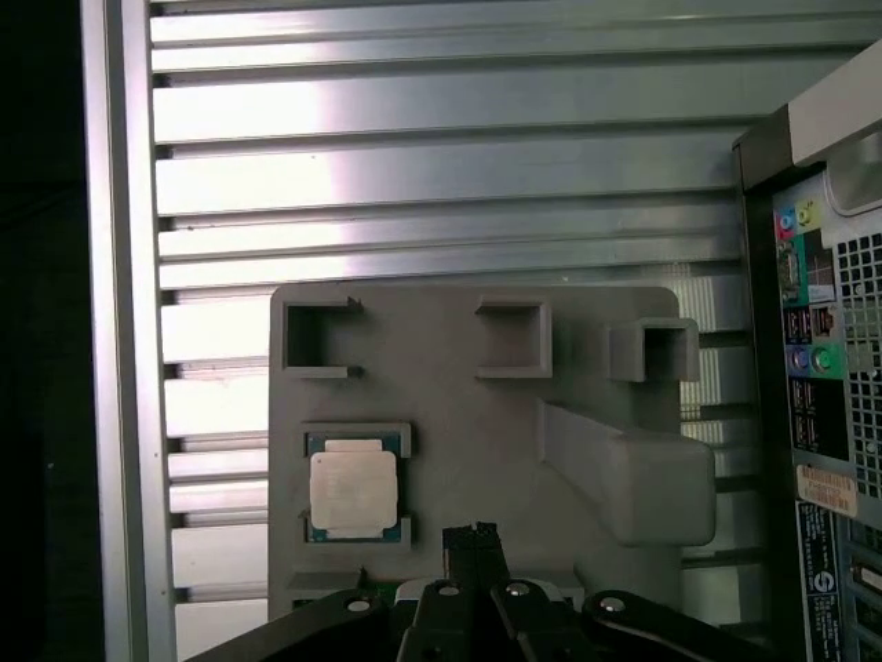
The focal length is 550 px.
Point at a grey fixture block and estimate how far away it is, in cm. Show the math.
Location: (648, 338)
Opposite edges: (605, 350), (697, 348)
Size in pixels = sqrt((697 - 605)**2 + (350 - 348)**2) = 92 px
True size ~ 4.7 cm
Distance from the camera = focal length * true size / size in pixels = 550 * 4.7 / 92 = 28.1 cm
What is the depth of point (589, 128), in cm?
30.1
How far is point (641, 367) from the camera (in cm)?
25.1
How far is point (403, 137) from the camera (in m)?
0.300
